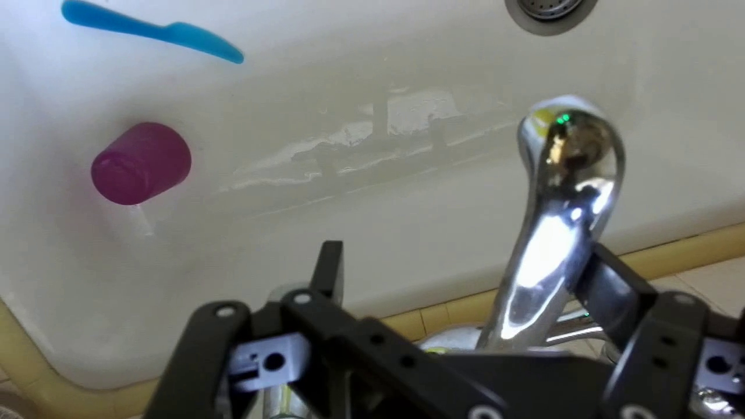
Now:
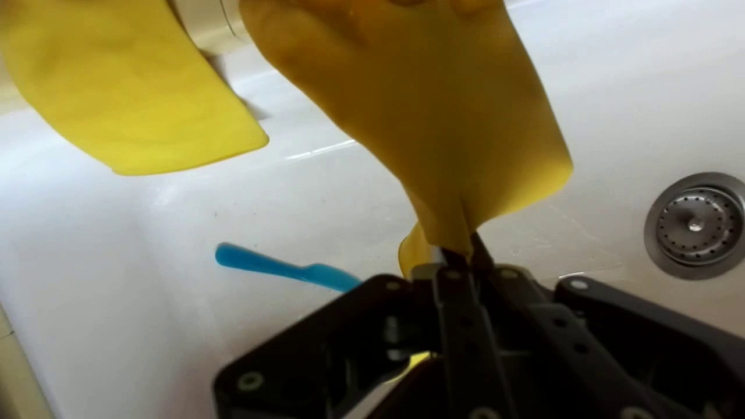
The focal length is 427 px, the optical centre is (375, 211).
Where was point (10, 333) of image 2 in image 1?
out of view
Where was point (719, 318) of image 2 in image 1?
[568, 76]
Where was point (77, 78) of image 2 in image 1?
out of view
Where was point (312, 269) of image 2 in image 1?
[173, 28]
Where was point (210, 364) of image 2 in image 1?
[78, 137]
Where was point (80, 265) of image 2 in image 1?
out of view
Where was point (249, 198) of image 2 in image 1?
out of view
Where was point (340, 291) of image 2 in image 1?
[207, 53]
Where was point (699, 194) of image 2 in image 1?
out of view
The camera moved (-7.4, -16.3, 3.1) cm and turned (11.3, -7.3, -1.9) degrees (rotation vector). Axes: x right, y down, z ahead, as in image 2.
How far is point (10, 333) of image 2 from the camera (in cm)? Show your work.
In image 1: out of view, so can't triangulate
Depth ≈ 31.2 cm
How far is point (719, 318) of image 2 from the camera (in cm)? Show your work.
In image 1: (568, 76)
Lens distortion: small
Without the rotation = (568, 76) rotated by (-11.3, 7.3, 1.9) degrees = (631, 166)
Disparity in y = 166 − 318 = -152 px
Pixels from centre = 166 − 211 = -45 px
Depth = (focal length × move down − pixels from centre × move ahead) ÷ disparity = (427 × (-16.3) − (-45) × 3.1) ÷ (-152) = (-6960.1 − (-139.5)) ÷ (-152) = -6820.6 ÷ (-152) = 44.9 cm
